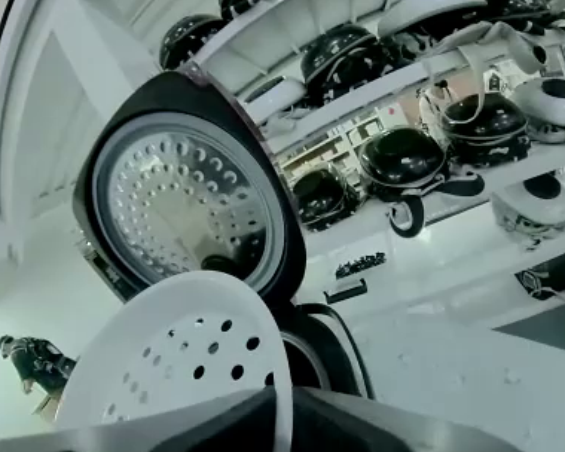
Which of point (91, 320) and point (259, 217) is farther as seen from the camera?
point (91, 320)

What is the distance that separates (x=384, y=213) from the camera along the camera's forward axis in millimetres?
853

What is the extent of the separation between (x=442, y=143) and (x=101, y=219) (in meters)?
1.173

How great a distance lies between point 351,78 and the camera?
0.669 meters

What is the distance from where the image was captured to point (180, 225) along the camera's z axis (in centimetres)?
24.4

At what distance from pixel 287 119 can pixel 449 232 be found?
1.101 meters

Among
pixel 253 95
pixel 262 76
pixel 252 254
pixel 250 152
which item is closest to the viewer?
pixel 250 152

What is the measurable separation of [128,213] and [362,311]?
2.433ft

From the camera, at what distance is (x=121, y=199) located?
0.234 meters

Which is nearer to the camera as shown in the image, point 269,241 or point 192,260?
point 269,241

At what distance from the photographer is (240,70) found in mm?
1061

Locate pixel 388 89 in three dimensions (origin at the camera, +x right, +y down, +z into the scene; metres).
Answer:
(0.323, -0.437, 0.642)

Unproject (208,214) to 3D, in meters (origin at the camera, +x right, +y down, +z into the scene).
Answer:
(-0.077, -0.013, 0.231)

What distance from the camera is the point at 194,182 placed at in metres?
0.215

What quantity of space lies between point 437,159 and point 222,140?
0.883 metres

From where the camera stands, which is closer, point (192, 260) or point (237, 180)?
point (237, 180)

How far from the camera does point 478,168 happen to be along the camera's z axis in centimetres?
74.4

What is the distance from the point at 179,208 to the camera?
23.3 cm

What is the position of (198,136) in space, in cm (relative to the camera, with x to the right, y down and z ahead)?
(-7.1, -7.9, 18.6)

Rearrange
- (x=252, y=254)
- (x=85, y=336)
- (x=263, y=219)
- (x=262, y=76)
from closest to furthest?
(x=263, y=219), (x=252, y=254), (x=262, y=76), (x=85, y=336)

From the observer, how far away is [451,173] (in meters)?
0.811

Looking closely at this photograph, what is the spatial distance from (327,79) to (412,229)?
57.1 cm

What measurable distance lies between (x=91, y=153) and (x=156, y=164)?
8.6 cm
